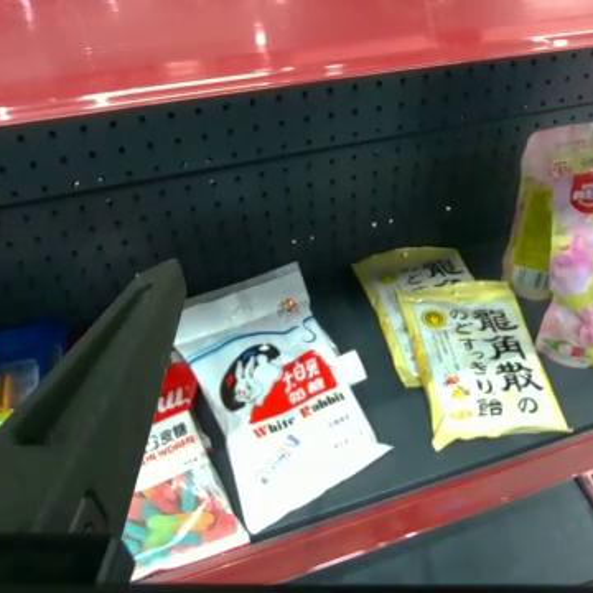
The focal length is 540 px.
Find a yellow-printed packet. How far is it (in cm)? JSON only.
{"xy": [490, 389], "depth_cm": 52.2}
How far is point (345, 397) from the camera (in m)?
0.502
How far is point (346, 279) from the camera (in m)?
0.656
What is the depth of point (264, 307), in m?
0.553
